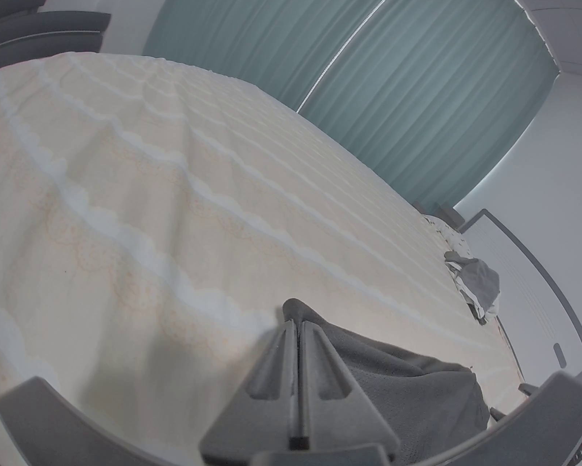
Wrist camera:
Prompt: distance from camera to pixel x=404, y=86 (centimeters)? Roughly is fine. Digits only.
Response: 104

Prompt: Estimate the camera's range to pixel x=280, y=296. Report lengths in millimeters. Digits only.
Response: 118

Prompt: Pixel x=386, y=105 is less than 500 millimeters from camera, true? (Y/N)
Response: N

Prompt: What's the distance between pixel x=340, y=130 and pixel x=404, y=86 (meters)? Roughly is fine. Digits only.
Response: 0.62

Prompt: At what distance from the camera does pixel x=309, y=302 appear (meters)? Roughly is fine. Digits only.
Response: 0.13

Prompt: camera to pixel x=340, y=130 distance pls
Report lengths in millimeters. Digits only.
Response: 1342

